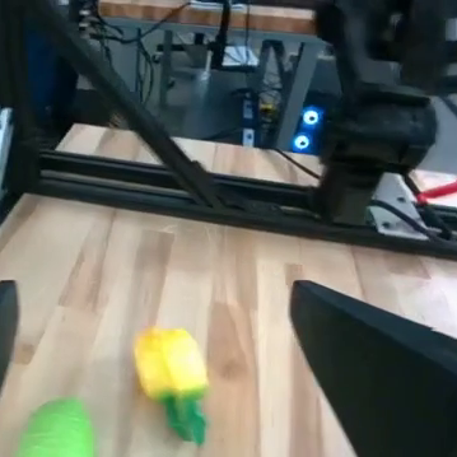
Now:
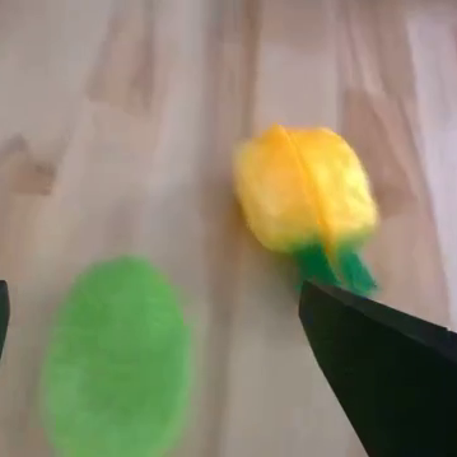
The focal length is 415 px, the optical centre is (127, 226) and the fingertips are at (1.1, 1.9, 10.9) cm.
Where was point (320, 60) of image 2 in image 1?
[202, 284]
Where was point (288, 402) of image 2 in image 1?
out of view
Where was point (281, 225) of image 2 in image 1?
[152, 385]
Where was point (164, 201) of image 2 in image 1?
[97, 370]
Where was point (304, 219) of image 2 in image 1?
[163, 381]
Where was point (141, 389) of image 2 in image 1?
out of view
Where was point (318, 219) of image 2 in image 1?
[170, 382]
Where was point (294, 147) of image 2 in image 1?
[160, 340]
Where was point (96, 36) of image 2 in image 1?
[69, 265]
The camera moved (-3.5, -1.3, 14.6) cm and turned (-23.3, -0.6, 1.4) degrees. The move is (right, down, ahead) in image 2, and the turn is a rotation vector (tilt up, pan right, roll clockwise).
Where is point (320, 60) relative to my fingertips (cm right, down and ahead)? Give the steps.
In image 1: (202, 284)
Lens distortion: small
With the camera's turn undone = (202, 284) rotated by (23.3, 0.6, -1.4) degrees = (208, 110)
Parallax in x = 208 - 320 = -112 px
Pixels from centre = 208 - 127 = 81 px
Depth = (focal length * move right - pixels from centre * move ahead) / parallax = (415 * (-3.5) - 81 * 14.6) / (-112) = (-1452.5 - 1182.6) / (-112) = -2635.1 / (-112) = 23.5 cm
Right of the camera = (x - centre x) * depth / focal length = (320 - 127) * 23.5 / 415 = 10.9 cm
Down from the camera = (y - centre y) * depth / focal length = (60 - 226) * 23.5 / 415 = -9.4 cm
From the fingertips = (right, down, depth) - fingertips = (10.9, -9.4, 23.5) - (1.1, 1.9, 10.9) = (9.8, -11.3, 12.6) cm
Is that point where the fingertips would close? no
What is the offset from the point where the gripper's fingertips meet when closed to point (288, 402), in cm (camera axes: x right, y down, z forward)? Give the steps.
In image 1: out of view, so can't triangulate
Estimated depth: about 15.1 cm
Right of the camera = (x - centre x) * depth / focal length = (288 - 127) * 15.1 / 415 = 5.9 cm
Down from the camera = (y - centre y) * depth / focal length = (402 - 226) * 15.1 / 415 = 6.4 cm
From the fingertips = (right, down, depth) - fingertips = (5.9, 6.4, 15.1) - (1.1, 1.9, 10.9) = (4.8, 4.5, 4.2) cm
Is that point where the fingertips would close? no
